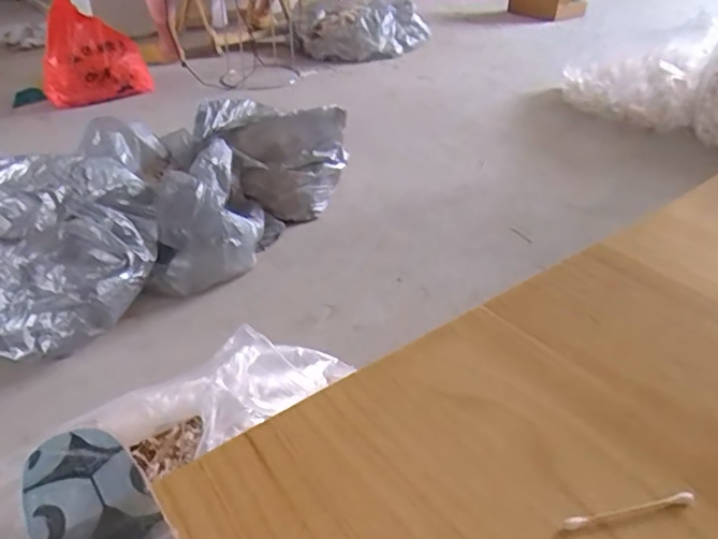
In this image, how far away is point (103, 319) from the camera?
1.10 m

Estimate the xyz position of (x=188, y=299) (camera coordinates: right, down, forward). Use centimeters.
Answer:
(-36.3, 6.3, 125.5)

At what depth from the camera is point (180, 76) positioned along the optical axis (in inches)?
92.27

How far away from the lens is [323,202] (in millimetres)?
1537

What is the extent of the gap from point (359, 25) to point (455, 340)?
2.45m

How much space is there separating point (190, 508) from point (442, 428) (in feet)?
0.48

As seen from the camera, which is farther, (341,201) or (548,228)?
(341,201)

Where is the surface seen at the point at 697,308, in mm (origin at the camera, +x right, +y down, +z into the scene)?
(237, 28, 442)

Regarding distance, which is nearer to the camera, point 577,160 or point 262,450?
point 262,450

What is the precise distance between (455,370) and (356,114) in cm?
187.8

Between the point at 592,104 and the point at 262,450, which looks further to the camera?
the point at 592,104

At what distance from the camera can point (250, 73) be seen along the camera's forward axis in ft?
8.02

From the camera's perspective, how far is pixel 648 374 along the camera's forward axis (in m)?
0.39

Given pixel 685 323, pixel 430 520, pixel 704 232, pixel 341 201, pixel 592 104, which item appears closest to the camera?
pixel 430 520

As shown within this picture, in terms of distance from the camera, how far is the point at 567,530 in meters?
0.30

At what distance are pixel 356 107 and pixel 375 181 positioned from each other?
1.850 ft

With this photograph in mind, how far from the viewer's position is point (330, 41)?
2.58 meters

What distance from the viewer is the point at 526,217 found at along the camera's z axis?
4.987 ft

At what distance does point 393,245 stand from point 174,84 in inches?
55.34

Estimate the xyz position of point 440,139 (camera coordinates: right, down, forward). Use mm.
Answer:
(261, -421, 1966)

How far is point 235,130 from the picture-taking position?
162.2cm

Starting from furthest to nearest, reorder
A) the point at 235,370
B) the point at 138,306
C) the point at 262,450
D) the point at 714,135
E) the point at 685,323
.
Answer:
the point at 714,135
the point at 138,306
the point at 235,370
the point at 685,323
the point at 262,450

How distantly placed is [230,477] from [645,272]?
34.7 cm
